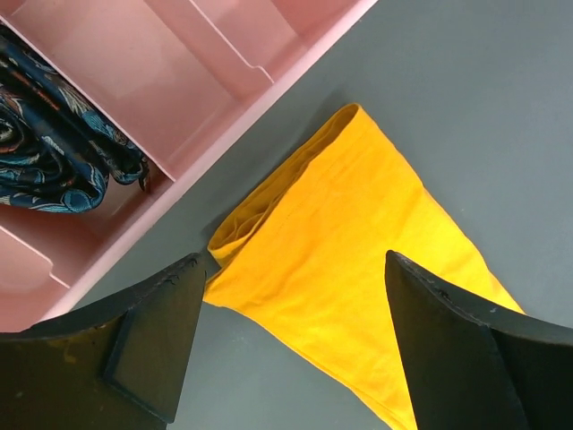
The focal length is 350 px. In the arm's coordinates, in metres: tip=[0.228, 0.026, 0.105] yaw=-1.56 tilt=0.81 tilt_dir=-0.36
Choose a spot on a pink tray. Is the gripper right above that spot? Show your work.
Pink tray: pixel (183, 72)
Where the gripper would land: (253, 232)
Gap right in the image ≈ -0.037 m
Gap up in the image ≈ 0.096 m
Image right, in the arm's axes = (cos(yaw), sin(yaw)) = (cos(-1.56), sin(-1.56)) = (0.011, -1.000)
Image up, in the arm's axes = (-sin(yaw), cos(yaw)) = (1.000, 0.011)
Move = gap right × image right + gap up × image up = -0.037 × (0.011, -1.000) + 0.096 × (1.000, 0.011) = (0.096, 0.038) m
New position = tip + move = (0.228, 0.026) + (0.096, 0.038) = (0.324, 0.064) m
Length of the move = √(0.096² + 0.038²) = 0.103 m
Lined up (within 0.02 m)? 0.103 ≥ 0.02, so no
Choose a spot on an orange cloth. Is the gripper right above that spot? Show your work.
Orange cloth: pixel (301, 248)
Where the gripper would land: (253, 232)
Gap right in the image ≈ 0.033 m
Gap up in the image ≈ -0.013 m
Image right, in the arm's axes = (cos(yaw), sin(yaw)) = (cos(-1.56), sin(-1.56)) = (0.011, -1.000)
Image up, in the arm's axes = (-sin(yaw), cos(yaw)) = (1.000, 0.011)
Move = gap right × image right + gap up × image up = 0.033 × (0.011, -1.000) + (-0.013) × (1.000, 0.011) = (-0.013, -0.033) m
New position = tip + move = (0.228, 0.026) + (-0.013, -0.033) = (0.215, -0.007) m
Length of the move = √((-0.013)² + (-0.033)²) = 0.035 m
Lined up (within 0.02 m)? 0.035 ≥ 0.02, so no
